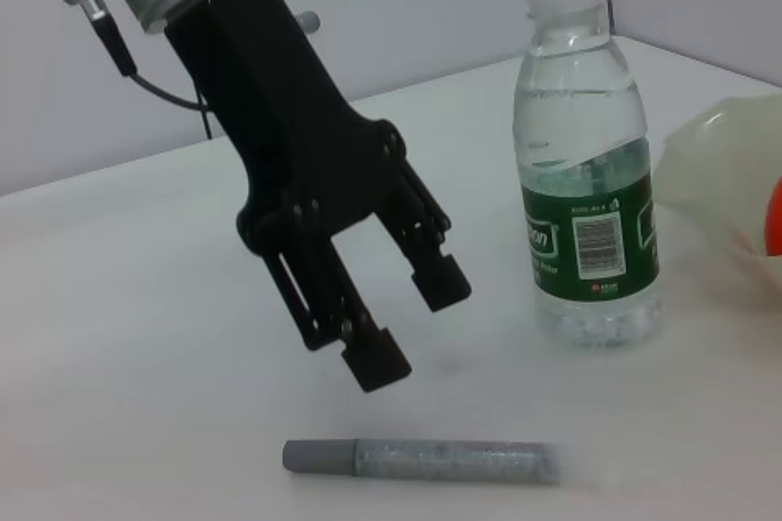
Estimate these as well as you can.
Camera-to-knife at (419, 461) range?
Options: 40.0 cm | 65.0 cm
40.0 cm
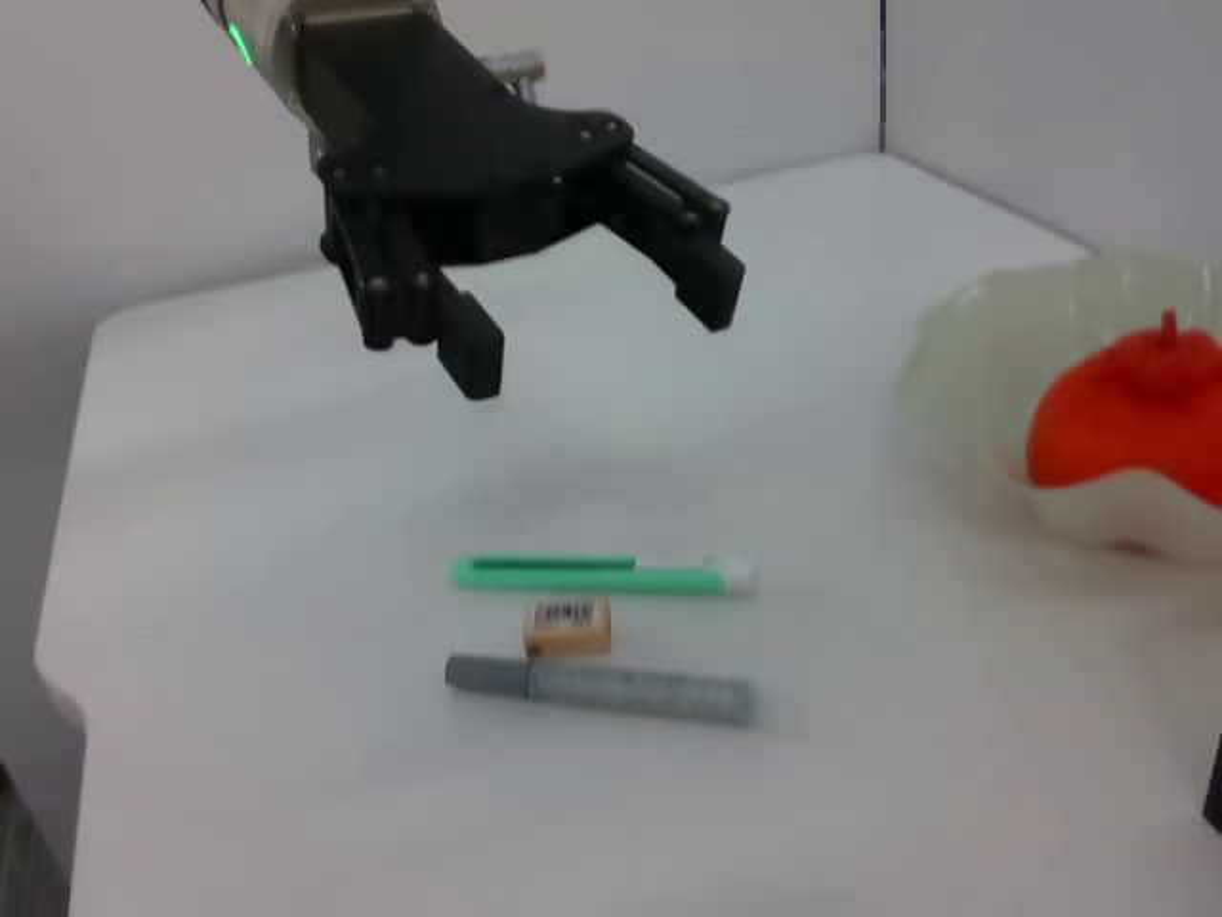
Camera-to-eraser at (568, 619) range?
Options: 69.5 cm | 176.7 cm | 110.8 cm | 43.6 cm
43.6 cm
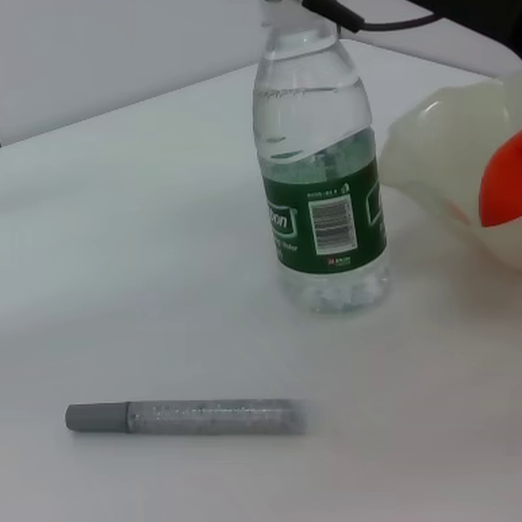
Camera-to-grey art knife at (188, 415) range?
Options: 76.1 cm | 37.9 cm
37.9 cm
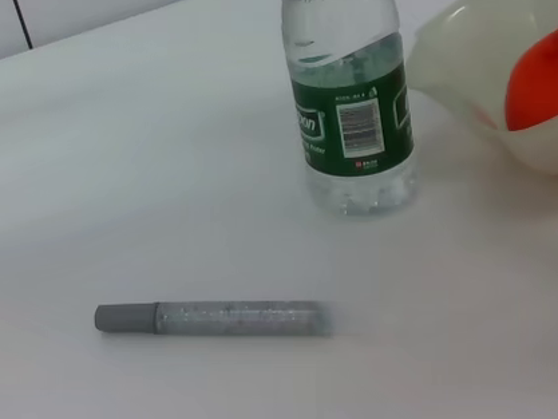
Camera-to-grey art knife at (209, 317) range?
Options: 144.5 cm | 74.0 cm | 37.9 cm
37.9 cm
